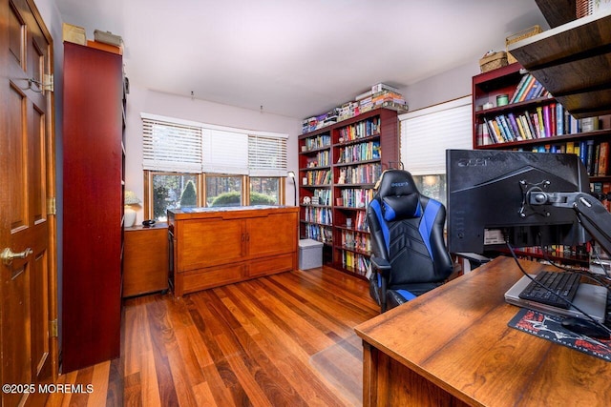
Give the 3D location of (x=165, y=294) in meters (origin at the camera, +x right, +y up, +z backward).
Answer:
(-1.59, -1.03, -2.94)

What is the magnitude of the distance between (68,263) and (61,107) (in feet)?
3.42

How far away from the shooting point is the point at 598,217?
69 centimetres

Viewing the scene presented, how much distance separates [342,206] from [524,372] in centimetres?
321

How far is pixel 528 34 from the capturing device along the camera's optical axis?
1872mm

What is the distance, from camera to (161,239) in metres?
2.95

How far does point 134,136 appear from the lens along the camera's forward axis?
3.20 m

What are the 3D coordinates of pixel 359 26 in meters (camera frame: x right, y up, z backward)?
(0.42, 1.37, -2.00)

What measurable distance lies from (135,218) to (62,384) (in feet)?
5.83

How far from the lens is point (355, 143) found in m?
3.64

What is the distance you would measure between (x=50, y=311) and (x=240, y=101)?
119 inches

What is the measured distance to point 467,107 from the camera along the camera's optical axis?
2.62 meters

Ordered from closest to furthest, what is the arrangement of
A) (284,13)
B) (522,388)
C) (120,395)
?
(522,388), (120,395), (284,13)

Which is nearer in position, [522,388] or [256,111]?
[522,388]

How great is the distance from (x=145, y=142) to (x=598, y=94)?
3975 mm

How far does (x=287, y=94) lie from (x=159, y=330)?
116 inches

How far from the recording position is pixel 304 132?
4484mm

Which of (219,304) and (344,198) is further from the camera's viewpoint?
(344,198)

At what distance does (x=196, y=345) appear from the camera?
1955 millimetres

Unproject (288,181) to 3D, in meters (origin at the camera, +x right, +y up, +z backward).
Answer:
(-0.29, 0.38, -4.50)

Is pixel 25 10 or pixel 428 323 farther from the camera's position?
pixel 25 10

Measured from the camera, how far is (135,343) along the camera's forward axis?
1975mm

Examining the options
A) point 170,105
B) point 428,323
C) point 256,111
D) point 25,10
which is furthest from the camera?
point 256,111
